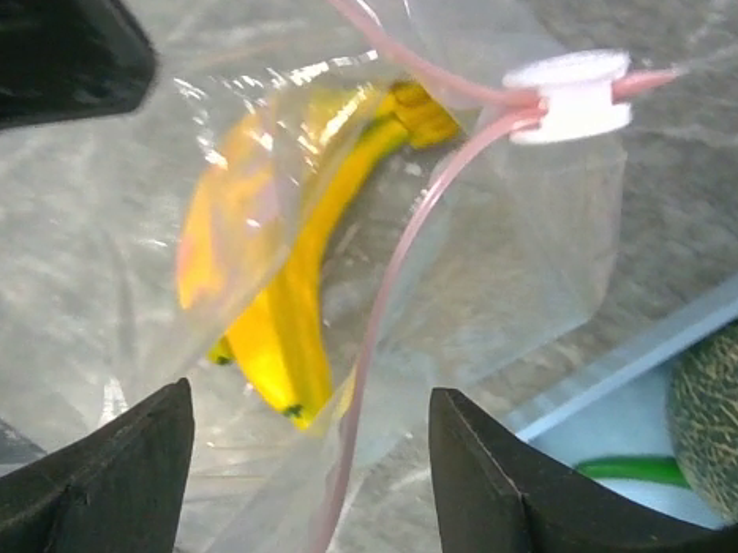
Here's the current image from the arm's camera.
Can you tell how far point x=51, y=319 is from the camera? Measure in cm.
Close to 39.1 cm.

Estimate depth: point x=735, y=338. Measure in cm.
About 27.9 cm from the camera.

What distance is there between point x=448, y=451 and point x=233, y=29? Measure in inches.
They're about 12.8 in apart.

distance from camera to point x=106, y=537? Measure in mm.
Maybe 90 mm.

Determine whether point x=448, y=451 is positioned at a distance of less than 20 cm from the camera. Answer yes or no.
yes

